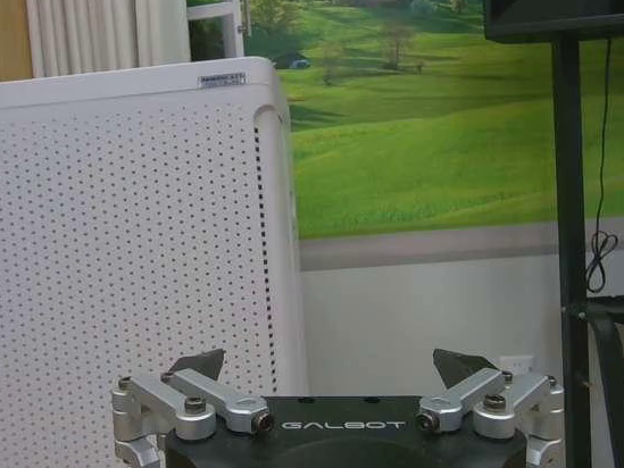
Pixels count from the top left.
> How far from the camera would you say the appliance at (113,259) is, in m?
About 0.645 m.
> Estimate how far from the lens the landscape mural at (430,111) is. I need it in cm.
About 112.2 cm.
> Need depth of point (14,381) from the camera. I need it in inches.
About 26.2 in.
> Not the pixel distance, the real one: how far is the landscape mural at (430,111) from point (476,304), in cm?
About 50.3 cm.
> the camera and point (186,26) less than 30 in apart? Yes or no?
No.
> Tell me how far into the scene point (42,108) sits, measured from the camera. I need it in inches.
About 25.1 in.
